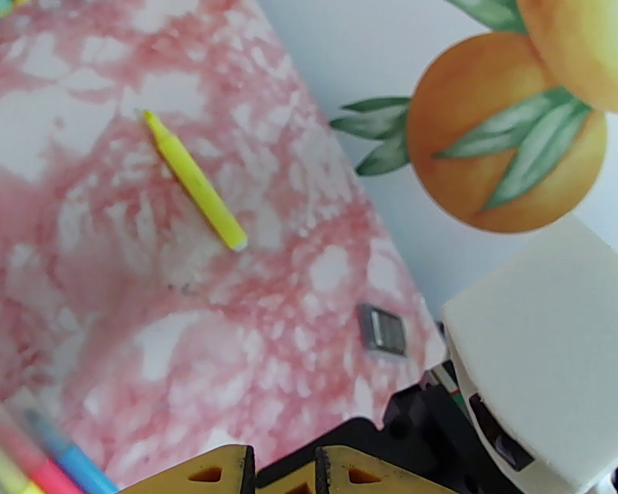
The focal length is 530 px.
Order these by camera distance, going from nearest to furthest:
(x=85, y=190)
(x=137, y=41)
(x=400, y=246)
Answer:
(x=85, y=190) < (x=137, y=41) < (x=400, y=246)

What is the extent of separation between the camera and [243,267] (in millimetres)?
398

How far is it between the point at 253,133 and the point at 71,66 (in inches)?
7.78

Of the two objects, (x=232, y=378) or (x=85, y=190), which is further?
(x=232, y=378)

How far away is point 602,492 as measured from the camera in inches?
4.36

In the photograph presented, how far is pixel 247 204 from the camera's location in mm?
431

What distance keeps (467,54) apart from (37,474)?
62.1 centimetres

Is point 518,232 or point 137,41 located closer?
point 137,41

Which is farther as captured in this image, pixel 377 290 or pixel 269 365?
pixel 377 290

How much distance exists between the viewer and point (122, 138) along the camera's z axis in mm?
335

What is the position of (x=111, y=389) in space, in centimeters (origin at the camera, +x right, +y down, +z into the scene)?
(-10.5, 7.8, 26.3)

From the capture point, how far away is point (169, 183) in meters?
0.361

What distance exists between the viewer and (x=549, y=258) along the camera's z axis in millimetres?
80

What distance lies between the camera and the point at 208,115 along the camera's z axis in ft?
1.404

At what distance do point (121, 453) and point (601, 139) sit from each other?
629 millimetres

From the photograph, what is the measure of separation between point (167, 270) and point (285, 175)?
0.663 feet

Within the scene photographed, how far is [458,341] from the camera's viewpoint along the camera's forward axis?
0.263 feet

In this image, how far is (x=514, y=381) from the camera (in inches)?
2.85

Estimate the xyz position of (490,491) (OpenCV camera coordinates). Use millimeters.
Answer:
(50, 67, 126)

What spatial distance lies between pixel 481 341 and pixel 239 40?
0.509 m

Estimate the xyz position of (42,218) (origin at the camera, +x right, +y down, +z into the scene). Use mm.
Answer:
(-144, -13, 261)

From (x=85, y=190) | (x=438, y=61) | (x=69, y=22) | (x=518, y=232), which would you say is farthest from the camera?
(x=518, y=232)

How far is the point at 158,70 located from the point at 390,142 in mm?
374
